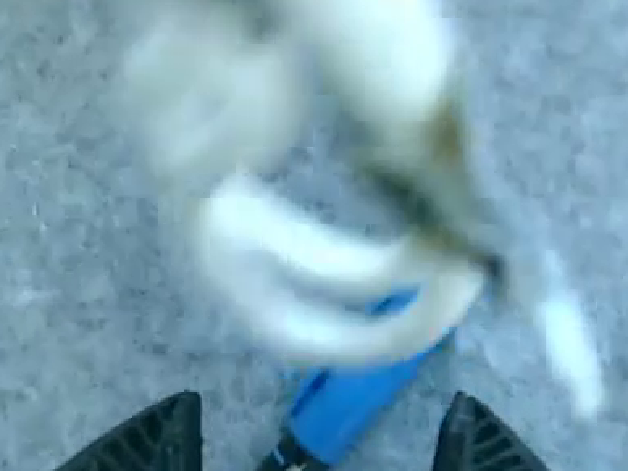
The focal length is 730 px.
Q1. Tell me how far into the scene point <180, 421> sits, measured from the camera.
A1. about 11.6 centimeters

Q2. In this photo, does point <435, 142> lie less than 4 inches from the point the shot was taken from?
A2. nope

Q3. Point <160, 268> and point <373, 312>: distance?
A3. about 5.0 centimeters

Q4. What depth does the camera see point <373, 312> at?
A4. about 15.3 centimeters

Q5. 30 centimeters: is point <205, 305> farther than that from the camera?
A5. nope

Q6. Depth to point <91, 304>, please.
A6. about 17.0 centimeters

